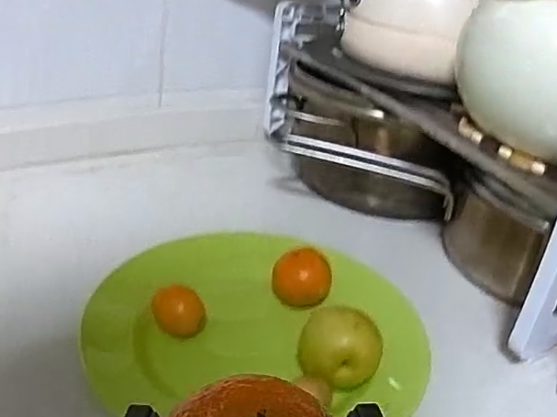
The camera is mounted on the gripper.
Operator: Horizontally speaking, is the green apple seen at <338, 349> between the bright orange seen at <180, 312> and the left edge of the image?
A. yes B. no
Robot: B. no
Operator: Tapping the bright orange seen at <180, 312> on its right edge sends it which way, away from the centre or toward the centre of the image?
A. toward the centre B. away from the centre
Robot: B. away from the centre
